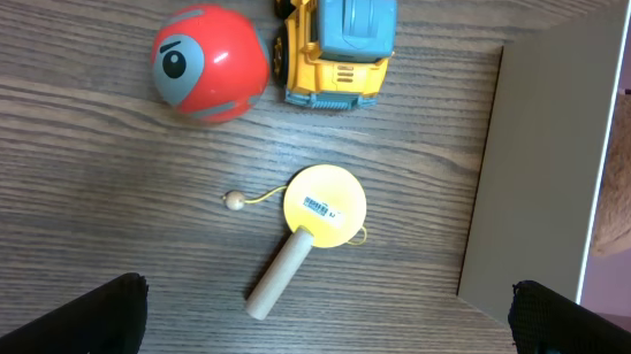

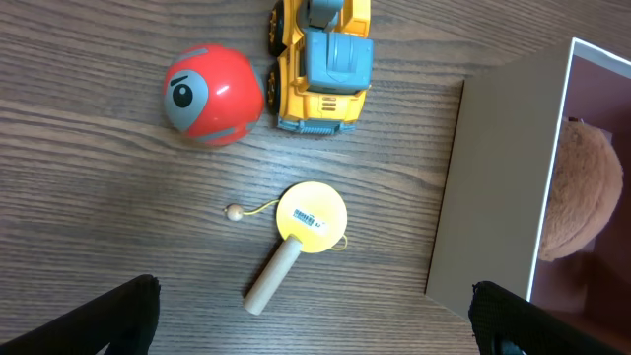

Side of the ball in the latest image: left.
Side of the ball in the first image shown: left.
